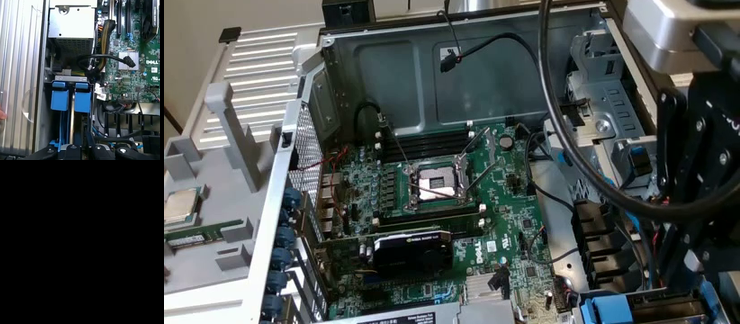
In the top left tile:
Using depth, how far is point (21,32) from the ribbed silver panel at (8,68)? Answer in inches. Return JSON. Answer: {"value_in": 4.1}
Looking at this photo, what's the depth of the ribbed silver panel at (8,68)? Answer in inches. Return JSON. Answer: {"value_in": 14.5}
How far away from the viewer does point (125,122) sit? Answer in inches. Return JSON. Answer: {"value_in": 9.6}
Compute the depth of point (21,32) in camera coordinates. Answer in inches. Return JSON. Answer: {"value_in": 14.9}
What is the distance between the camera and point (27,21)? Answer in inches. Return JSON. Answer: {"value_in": 15.0}
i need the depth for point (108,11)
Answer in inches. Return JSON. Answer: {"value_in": 13.4}
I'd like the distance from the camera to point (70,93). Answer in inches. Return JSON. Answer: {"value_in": 7.9}
